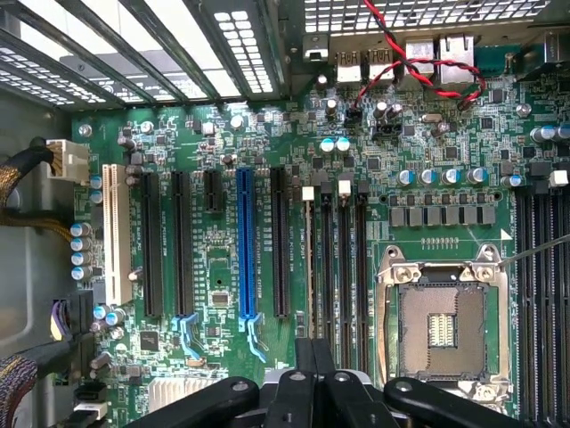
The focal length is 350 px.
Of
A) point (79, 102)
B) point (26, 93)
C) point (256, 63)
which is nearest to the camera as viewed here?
point (256, 63)

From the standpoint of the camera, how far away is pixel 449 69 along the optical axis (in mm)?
180

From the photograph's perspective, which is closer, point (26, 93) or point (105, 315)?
point (26, 93)

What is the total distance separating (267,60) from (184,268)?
0.129 m

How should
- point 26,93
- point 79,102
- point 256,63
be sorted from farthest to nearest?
point 79,102 > point 26,93 > point 256,63

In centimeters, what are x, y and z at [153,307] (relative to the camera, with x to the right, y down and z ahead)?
(-8.1, 5.5, 21.6)

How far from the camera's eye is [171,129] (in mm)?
223

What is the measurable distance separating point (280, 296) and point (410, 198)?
98mm

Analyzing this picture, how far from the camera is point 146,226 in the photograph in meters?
0.217

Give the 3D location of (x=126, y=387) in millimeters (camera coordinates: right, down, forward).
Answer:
(-103, 111, 227)

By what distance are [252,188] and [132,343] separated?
128 mm

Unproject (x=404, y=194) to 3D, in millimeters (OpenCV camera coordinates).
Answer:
(73, -14, 211)

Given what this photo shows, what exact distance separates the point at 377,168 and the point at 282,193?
2.34 inches

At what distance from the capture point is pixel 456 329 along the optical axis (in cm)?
20.8

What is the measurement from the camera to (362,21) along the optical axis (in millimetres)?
169

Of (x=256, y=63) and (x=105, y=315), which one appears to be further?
(x=105, y=315)

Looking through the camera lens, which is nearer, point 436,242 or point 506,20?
point 506,20

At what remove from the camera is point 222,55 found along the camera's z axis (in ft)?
0.510

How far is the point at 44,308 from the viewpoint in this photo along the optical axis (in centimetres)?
21.0

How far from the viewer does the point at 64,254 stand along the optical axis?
0.735 ft

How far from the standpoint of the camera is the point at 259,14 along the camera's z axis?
0.411ft

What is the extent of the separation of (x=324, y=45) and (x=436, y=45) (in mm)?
59

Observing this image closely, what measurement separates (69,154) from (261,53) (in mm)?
134
